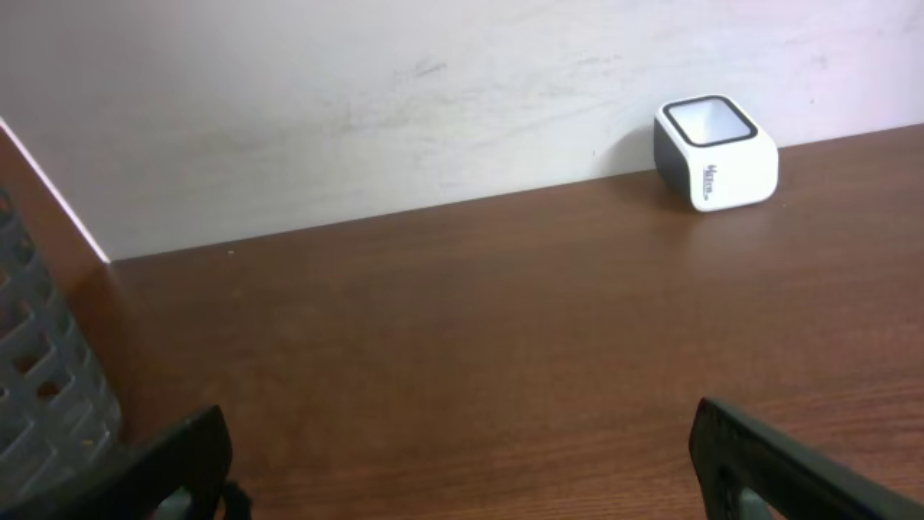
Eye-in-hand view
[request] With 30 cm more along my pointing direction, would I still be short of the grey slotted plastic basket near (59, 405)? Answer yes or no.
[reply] No
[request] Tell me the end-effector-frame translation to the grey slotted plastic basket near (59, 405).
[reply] It's 0.231 m to the left, 0.119 m down and 0.131 m forward in the gripper's frame.
